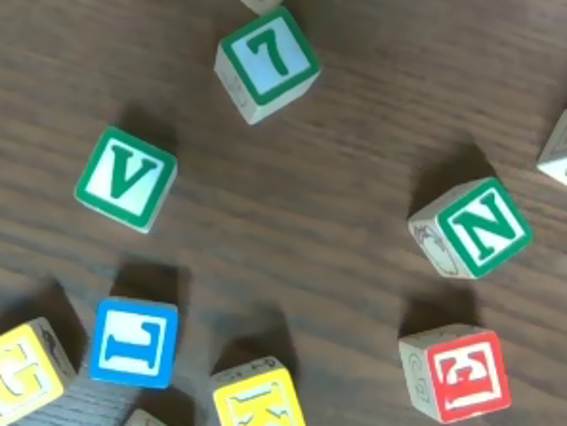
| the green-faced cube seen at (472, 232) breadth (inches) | 1.5 |
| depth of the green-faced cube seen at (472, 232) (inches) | 9.3 |
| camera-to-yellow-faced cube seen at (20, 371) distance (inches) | 9.1 |
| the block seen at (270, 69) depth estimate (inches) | 9.3 |
